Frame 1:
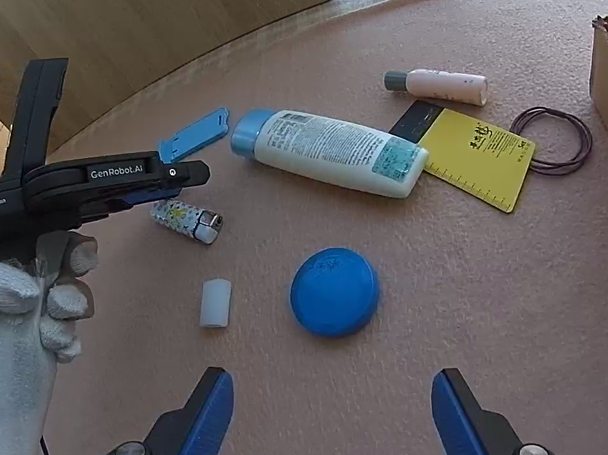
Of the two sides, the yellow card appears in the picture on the right.
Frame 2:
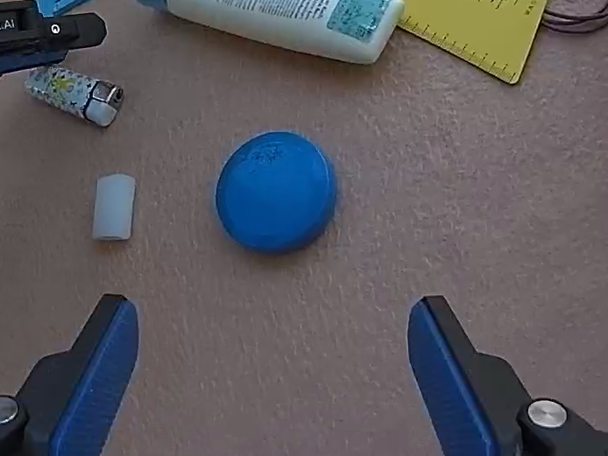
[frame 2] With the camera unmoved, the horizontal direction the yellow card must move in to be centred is left.
